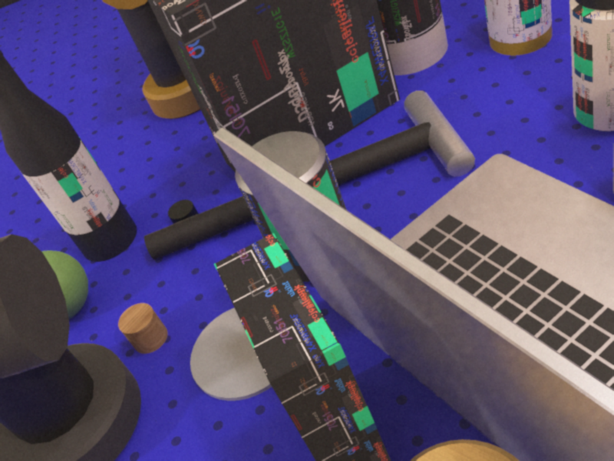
<question>How far off is the hammer located at (x=344, y=170) from the cap located at (x=182, y=210)? Use inches. Digits only.</question>
<answer>6.5</answer>
<question>Let me know the depth of the cylinder located at (x=143, y=328). Use inches. Digits only.</question>
<answer>22.9</answer>
<question>Next: the surface at (x=524, y=240) or the cap located at (x=182, y=210), which is closer to the camera?</question>
<answer>surface at (x=524, y=240)</answer>
<question>Find the depth of the hammer located at (x=344, y=170). Use inches. Digits only.</question>
<answer>26.1</answer>
<question>From the viewpoint of this shot, is the box located at (x=300, y=354) under 28 inches away?</question>
<answer>yes</answer>
<question>what is distance of the surface at (x=461, y=207) to the camera
Use inches. Digits only.</question>
<answer>23.5</answer>
<question>Of the surface at (x=290, y=226) and the surface at (x=84, y=217), which lies nearer to the camera?</question>
<answer>surface at (x=290, y=226)</answer>
